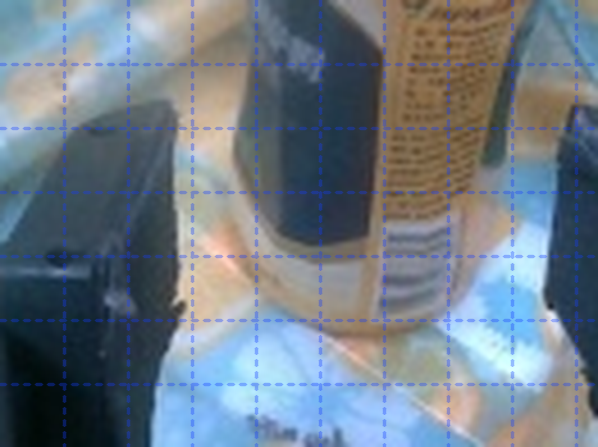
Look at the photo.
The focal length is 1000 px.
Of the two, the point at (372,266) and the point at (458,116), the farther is the point at (372,266).
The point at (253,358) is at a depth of 21.4 cm.
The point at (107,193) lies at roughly 8.5 cm from the camera.
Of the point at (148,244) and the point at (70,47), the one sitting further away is the point at (70,47).
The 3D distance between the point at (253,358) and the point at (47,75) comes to 8.1 cm.
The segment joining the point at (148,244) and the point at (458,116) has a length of 9.1 cm.
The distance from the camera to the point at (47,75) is 22.7 cm.
